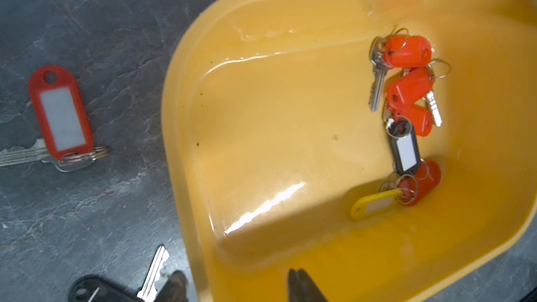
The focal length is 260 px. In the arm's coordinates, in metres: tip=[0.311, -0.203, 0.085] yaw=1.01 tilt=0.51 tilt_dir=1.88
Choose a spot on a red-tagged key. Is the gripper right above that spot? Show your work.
Red-tagged key: at (52, 84)
Where the gripper would land: (199, 212)
Gap right in the picture ≈ -0.075 m
Gap up in the picture ≈ 0.072 m
Picture right, in the arm's axes = (cos(yaw), sin(yaw)) = (cos(1.01), sin(1.01)) = (0.532, 0.847)
Picture up, in the arm's axes = (-sin(yaw), cos(yaw)) = (-0.847, 0.532)
Move = gap right × picture right + gap up × picture up = -0.075 × (0.532, 0.847) + 0.072 × (-0.847, 0.532) = (-0.101, -0.025) m
Target = tip + move = (0.311, -0.203) + (-0.101, -0.025) = (0.210, -0.228) m
Length of the move = √((-0.101)² + (-0.025)²) = 0.104 m
Lined up (within 0.02 m)? 0.104 ≥ 0.02, so no
